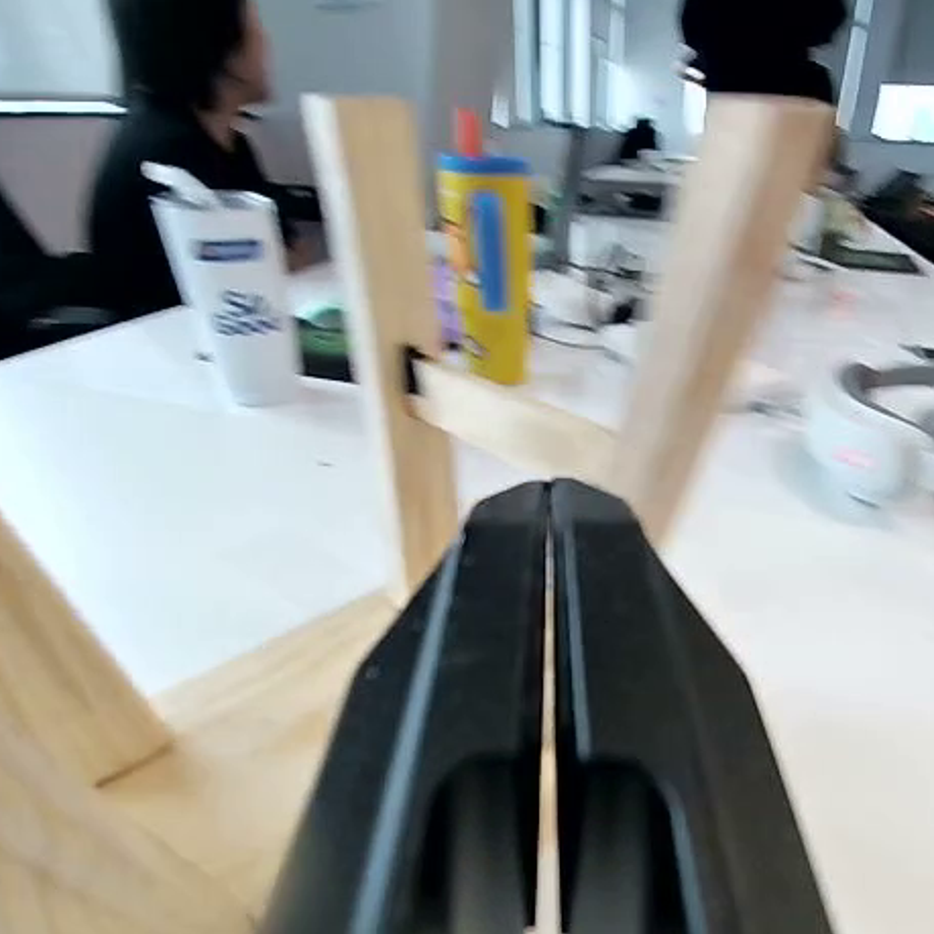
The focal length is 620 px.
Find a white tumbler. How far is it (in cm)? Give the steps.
Location: (222, 247)
Opposite edges: (188, 305), (284, 287)
Size in pixels = √((284 − 188)² + (305 − 287)²) = 98 px
Actual size ≈ 8.3 cm
Distance from the camera = focal length × actual size / size in pixels = 620 × 8.3 / 98 = 52.5 cm
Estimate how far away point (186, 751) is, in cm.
25.4
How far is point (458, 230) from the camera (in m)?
0.552
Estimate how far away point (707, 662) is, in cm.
6.3
